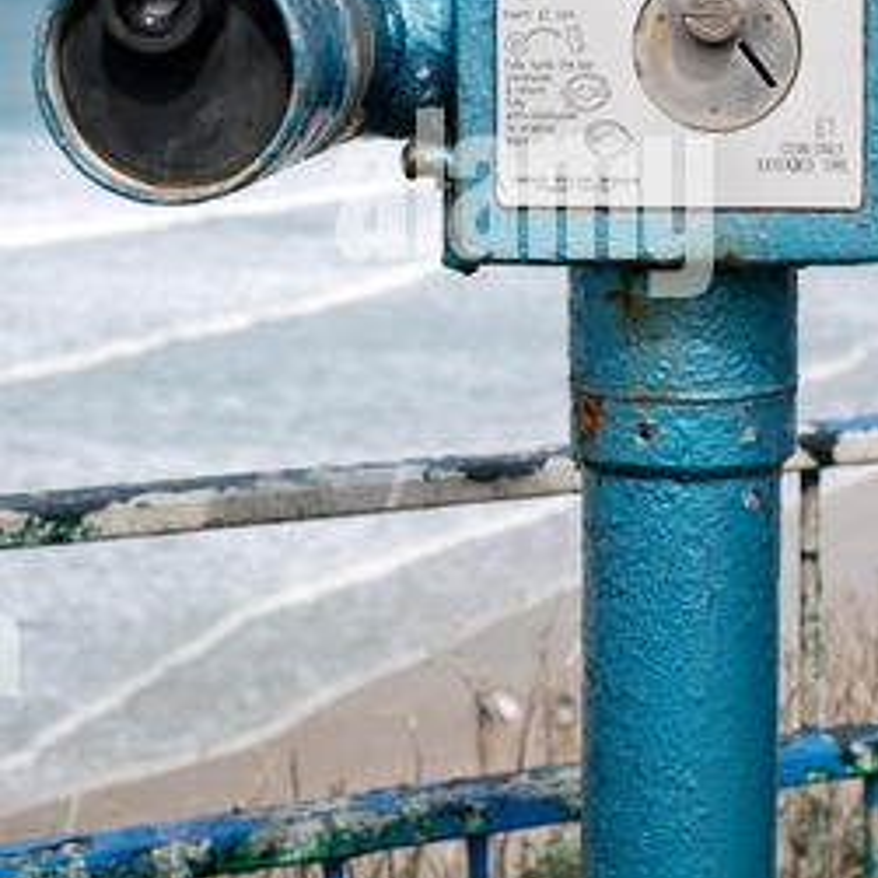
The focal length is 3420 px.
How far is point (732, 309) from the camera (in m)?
1.58
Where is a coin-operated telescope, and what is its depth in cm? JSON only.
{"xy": [613, 169], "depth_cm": 154.0}
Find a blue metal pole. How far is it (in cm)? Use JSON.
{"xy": [683, 624], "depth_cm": 158.6}
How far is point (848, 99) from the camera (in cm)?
153.9
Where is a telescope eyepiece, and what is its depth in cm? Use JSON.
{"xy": [159, 1], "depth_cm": 146.0}
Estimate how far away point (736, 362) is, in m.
1.59
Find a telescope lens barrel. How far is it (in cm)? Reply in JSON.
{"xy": [239, 50], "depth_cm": 147.0}
